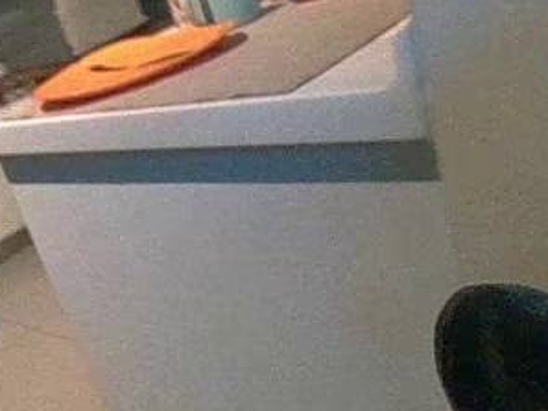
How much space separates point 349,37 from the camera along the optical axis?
2.087 feet

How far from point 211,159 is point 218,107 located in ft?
0.158

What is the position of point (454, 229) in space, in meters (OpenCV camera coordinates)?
(0.109, 0.015, 0.485)

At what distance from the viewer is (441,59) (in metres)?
0.426

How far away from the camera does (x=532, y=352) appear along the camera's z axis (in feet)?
0.288

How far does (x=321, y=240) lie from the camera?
0.567 m

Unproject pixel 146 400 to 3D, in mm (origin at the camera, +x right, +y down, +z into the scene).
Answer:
(-148, 228, 858)

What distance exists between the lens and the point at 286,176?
0.556m

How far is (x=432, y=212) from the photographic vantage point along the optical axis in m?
0.489

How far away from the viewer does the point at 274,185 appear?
1.860ft

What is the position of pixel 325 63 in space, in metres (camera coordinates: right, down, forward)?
(0.037, -0.105, 0.579)

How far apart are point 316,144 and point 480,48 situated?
14.1cm

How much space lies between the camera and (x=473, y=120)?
435 millimetres

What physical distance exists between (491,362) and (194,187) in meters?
0.532

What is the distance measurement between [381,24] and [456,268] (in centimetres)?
23.8

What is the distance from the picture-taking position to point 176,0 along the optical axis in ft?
3.220
